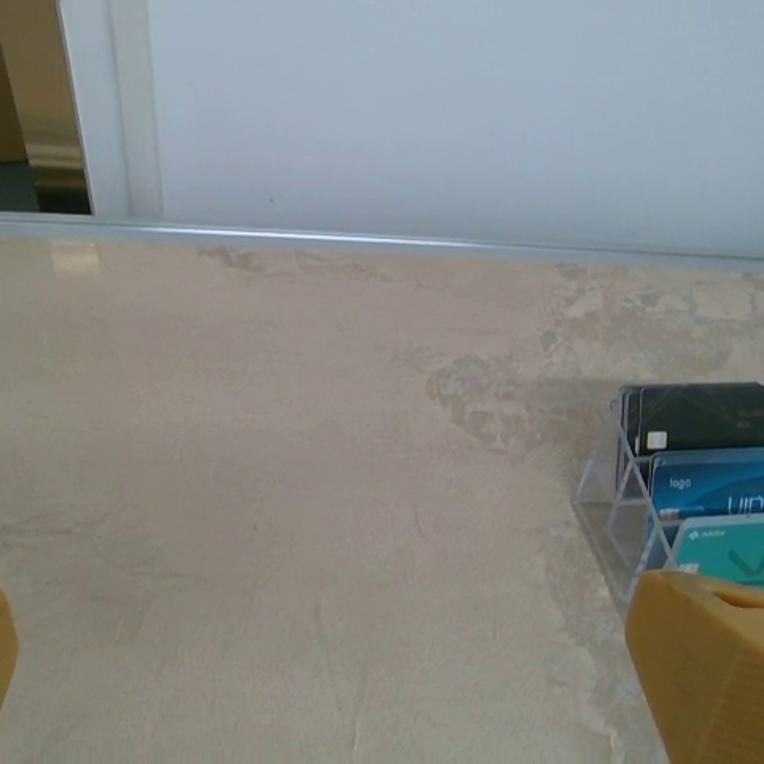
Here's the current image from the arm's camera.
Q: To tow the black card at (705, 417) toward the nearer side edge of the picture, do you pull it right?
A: yes
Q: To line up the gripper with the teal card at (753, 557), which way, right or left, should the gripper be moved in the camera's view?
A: right
